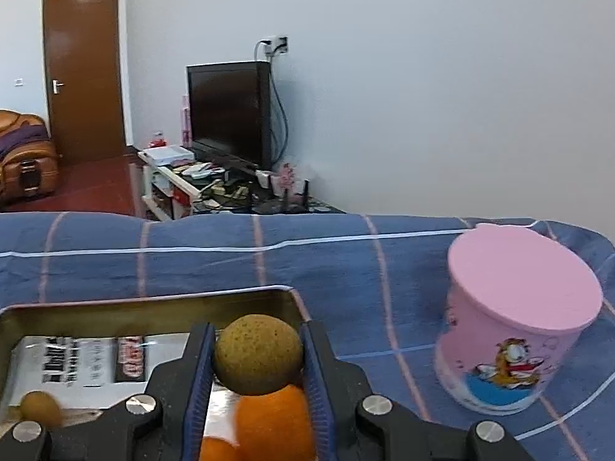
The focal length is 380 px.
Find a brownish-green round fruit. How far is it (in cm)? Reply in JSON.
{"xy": [258, 355], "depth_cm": 10.4}
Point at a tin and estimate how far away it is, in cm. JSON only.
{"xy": [151, 305], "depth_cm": 23.5}
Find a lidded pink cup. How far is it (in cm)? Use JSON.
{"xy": [517, 321], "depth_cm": 14.6}
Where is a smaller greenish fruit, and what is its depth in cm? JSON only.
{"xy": [40, 406], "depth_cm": 16.9}
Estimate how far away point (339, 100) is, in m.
1.275
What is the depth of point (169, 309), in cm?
23.8
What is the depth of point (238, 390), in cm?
10.5
